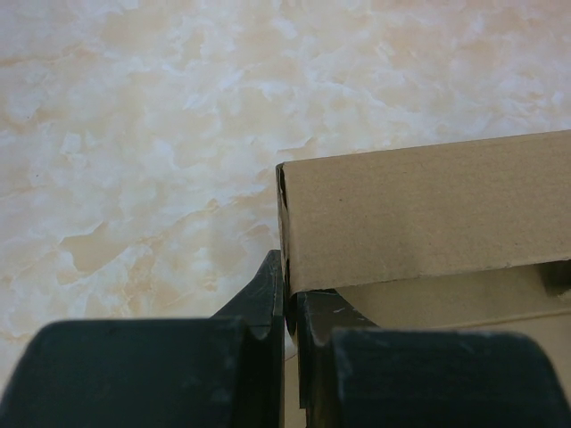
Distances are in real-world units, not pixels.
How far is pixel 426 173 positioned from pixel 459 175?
1.1 cm

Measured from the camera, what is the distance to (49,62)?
0.261 m

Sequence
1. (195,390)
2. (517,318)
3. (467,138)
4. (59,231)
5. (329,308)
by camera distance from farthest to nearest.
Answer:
(467,138)
(59,231)
(517,318)
(329,308)
(195,390)

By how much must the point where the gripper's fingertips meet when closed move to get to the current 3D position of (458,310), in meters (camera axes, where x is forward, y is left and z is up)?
(0.038, -0.090, -0.033)

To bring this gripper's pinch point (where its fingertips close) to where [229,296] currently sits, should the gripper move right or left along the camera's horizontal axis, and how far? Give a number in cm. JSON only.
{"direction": "left", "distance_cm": 3.7}

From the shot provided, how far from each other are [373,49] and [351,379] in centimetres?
27.9

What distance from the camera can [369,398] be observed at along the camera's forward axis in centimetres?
3.0

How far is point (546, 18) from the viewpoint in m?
0.274

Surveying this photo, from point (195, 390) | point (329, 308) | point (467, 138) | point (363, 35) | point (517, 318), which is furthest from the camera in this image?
point (363, 35)

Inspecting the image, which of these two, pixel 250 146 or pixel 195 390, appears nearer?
pixel 195 390

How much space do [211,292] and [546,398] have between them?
196mm

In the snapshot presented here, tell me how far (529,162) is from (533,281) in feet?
0.371

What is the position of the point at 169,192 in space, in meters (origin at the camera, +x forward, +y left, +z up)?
(0.229, 0.079, 0.015)

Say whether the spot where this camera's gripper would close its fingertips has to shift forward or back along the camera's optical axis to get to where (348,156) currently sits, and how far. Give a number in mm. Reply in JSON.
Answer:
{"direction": "back", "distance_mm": 28}

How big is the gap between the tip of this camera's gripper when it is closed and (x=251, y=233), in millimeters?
76

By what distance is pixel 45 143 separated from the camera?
0.241m

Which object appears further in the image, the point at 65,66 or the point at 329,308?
the point at 65,66

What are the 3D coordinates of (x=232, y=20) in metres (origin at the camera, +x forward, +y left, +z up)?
(0.273, 0.045, 0.153)

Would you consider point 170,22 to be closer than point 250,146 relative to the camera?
No

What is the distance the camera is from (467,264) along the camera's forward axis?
98 mm

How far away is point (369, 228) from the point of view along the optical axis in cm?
10.6

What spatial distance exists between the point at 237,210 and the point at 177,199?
0.041 metres

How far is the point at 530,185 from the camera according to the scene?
0.365 feet

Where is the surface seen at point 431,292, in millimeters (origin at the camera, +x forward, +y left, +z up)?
(186, -76, -41)

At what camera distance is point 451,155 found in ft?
0.389

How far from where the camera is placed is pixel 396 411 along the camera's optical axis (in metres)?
0.029

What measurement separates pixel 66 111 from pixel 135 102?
0.050 meters
